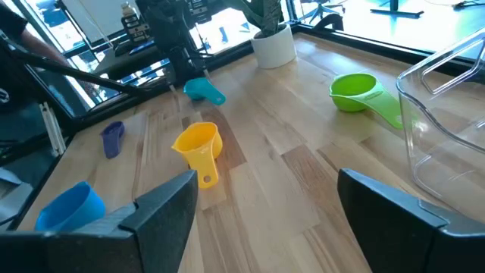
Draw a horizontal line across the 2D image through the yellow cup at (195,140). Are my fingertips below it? Yes.
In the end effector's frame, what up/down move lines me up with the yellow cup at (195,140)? Move 8.9 cm down.
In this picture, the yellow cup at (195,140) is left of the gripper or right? Confirmed: left.
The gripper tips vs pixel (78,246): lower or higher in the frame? The gripper tips are higher in the frame.
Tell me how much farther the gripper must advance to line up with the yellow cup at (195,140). 27.2 cm.
